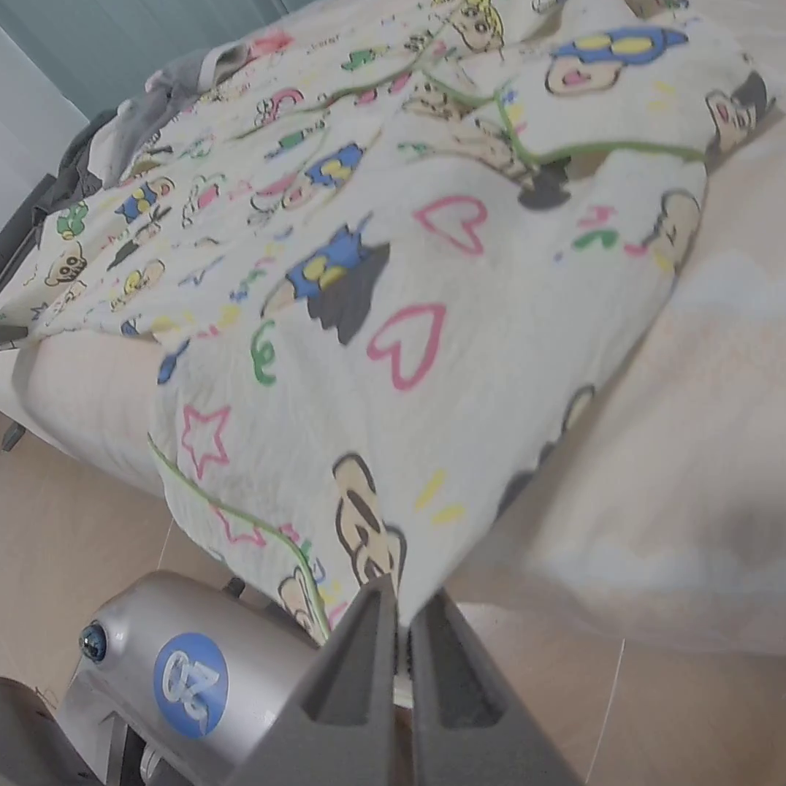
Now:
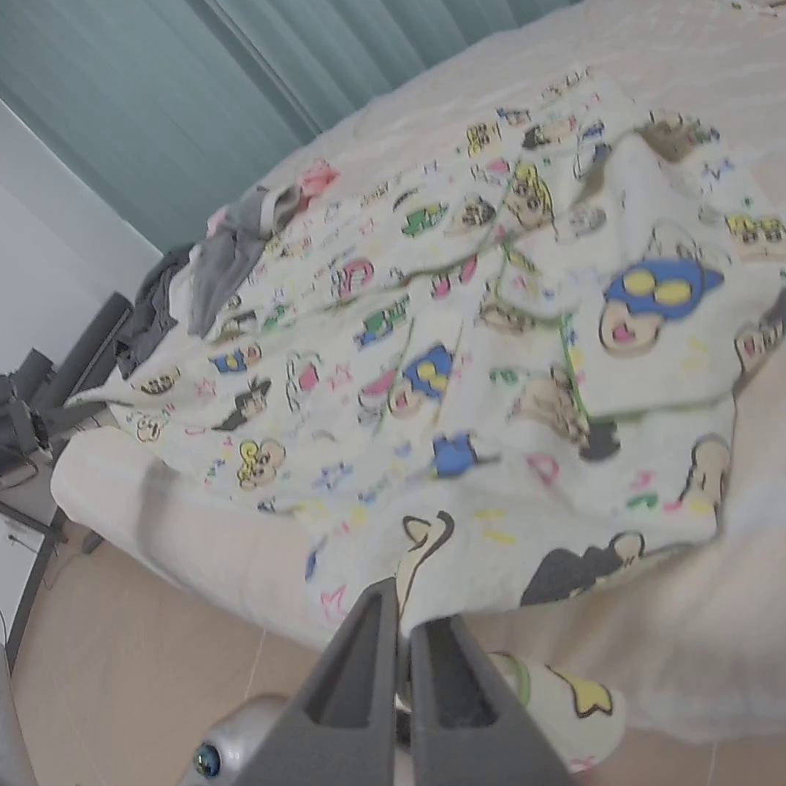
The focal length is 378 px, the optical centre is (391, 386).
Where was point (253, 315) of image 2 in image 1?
[169, 150]
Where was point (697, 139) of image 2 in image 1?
[666, 3]
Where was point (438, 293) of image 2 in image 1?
[362, 102]
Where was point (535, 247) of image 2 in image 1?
[477, 67]
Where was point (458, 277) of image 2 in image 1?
[387, 89]
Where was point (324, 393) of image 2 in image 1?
[220, 205]
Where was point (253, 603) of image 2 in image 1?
[111, 438]
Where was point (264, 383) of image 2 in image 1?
[164, 211]
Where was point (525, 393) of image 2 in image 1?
[432, 157]
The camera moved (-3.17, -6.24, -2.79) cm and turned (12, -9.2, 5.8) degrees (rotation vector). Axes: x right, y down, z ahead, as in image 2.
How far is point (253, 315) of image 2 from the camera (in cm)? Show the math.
In image 1: (169, 150)
Lens distortion: too large to triangulate
Depth ~ 42.6 cm
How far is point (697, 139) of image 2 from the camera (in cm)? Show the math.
In image 1: (666, 3)
Lens distortion: too large to triangulate
Depth ~ 17.8 cm
